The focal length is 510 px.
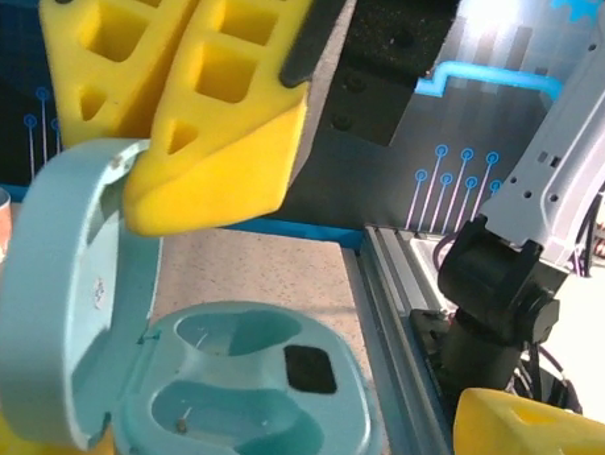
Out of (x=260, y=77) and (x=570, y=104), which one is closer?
(x=260, y=77)

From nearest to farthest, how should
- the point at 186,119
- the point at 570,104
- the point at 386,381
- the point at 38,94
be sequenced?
the point at 186,119 → the point at 570,104 → the point at 386,381 → the point at 38,94

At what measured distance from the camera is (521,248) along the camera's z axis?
0.387 m

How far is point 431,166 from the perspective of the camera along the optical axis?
2.368 feet

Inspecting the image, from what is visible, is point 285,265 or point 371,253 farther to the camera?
point 371,253

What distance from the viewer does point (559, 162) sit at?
14.80 inches

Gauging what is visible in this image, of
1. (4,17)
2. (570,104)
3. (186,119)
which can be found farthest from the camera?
(4,17)

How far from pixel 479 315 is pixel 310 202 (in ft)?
1.210

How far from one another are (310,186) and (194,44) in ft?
2.084

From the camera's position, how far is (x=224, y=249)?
623 mm

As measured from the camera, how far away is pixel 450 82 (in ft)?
2.210

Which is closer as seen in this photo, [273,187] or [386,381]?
[273,187]

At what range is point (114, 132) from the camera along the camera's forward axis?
86 millimetres

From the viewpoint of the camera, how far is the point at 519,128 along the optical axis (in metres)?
0.706

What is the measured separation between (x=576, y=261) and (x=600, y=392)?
0.854ft

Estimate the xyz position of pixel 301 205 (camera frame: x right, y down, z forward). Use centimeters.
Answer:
(-0.3, -3.2, 73.6)

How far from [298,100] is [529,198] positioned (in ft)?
1.119

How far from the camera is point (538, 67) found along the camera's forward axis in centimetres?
67.5

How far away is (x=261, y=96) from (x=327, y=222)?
26.04 inches

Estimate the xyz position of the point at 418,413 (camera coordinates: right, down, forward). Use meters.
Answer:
(0.097, 0.155, 0.432)

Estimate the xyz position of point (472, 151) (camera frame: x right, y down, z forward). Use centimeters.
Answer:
(23.3, -10.5, 71.5)

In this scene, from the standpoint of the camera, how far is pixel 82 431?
6.6 centimetres

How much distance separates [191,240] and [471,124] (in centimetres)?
40.1
